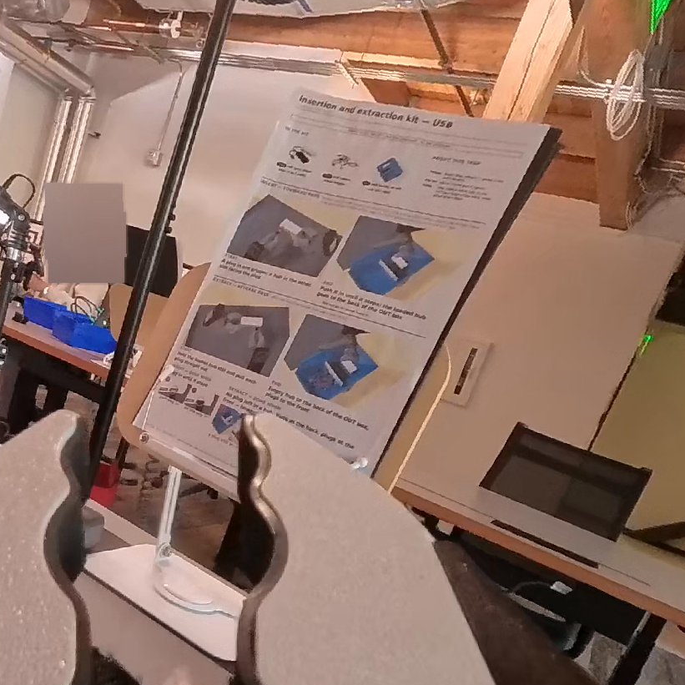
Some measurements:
Q: If you measured straight from point [614, 118] to point [373, 658] with a ruler, what would you get? Measure in cm.
A: 466
Q: Point [351, 411] or point [373, 658], which one's closer?
A: point [373, 658]
Q: What is the depth value of point [614, 118]? Measure in cm.
A: 439
